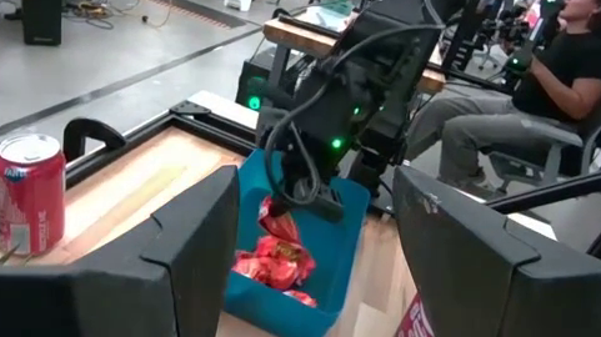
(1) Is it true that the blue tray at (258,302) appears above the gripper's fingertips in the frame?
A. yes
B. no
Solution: B. no
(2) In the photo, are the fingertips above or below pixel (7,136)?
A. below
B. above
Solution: A. below
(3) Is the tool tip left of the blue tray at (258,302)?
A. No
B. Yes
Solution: A. No
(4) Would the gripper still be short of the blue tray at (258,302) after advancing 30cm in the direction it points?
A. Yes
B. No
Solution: B. No
